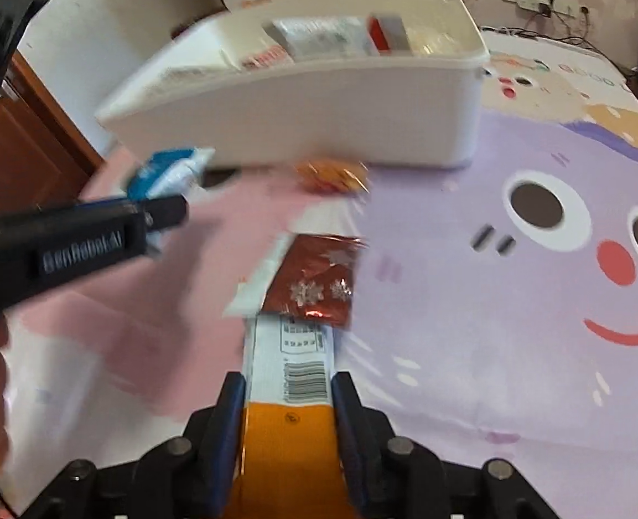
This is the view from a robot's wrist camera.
### Estimate the distance from the camera to the orange-and-white snack packet at x=292, y=411. [centimetres] A rough figure will do.
About 10 cm

### Estimate the distance from the camera to the small orange snack at x=333, y=175. [centimetres] A rough figure will do.
About 21 cm

### The red foil packet at x=320, y=283 — depth, in centimetres? A rough figure will do.
About 14 cm

